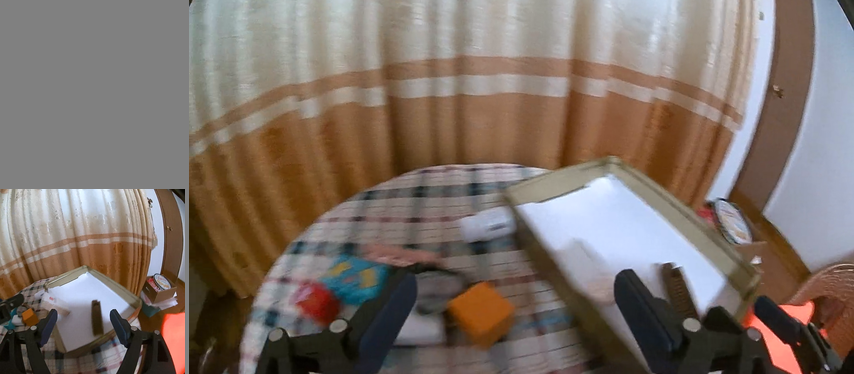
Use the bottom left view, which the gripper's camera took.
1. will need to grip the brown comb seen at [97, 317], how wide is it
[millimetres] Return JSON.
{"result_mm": 25}
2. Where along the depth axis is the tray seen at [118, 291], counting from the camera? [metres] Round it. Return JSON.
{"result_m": 0.24}
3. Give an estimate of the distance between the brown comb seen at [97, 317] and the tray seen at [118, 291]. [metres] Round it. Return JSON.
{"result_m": 0.10}
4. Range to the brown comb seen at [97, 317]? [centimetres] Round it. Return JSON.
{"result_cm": 19}
